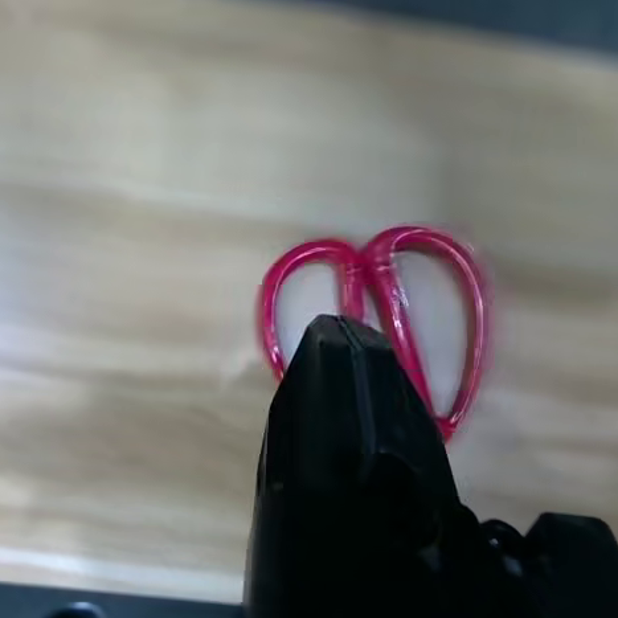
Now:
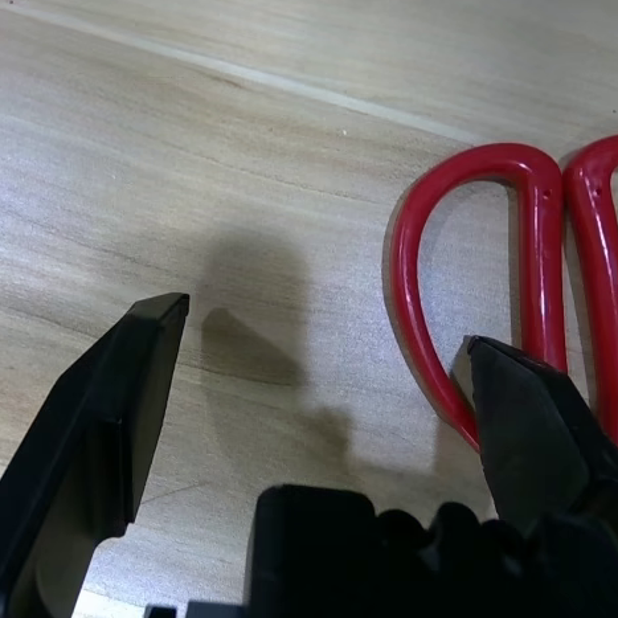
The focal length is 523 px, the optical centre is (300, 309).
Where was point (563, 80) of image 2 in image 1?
[356, 198]
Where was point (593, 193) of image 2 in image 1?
[382, 266]
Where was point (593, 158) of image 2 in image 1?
[380, 243]
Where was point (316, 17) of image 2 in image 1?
[198, 171]
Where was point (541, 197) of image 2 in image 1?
[348, 271]
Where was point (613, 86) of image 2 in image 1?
[387, 199]
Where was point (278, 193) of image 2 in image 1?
[180, 284]
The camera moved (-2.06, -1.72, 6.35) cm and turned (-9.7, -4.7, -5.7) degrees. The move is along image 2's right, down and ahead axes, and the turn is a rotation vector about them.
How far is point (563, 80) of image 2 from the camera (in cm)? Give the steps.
Match in image 1: (356, 198)
Lens distortion: small
Without the rotation = (356, 198) rotated by (9.7, 4.7, 5.7) degrees = (420, 108)
Disparity in x = 420 - 563 = -143 px
Pixels from centre = 420 - 300 = 120 px
Depth = (focal length * move right - pixels from centre * move ahead) / disparity = (523 * (-2.06) - 120 * 6.35) / (-143) = (-1077.38 - 762) / (-143) = -1839.38 / (-143) = 12.9 cm
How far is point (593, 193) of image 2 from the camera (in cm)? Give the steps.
Match in image 1: (382, 266)
Lens distortion: small
Without the rotation = (382, 266) rotated by (9.7, 4.7, 5.7) degrees = (438, 184)
Disparity in x = 438 - 593 = -155 px
Pixels from centre = 438 - 300 = 138 px
Depth = (focal length * move right - pixels from centre * move ahead) / disparity = (523 * (-2.06) - 138 * 6.35) / (-155) = (-1077.38 - 876.3) / (-155) = -1953.68 / (-155) = 12.6 cm
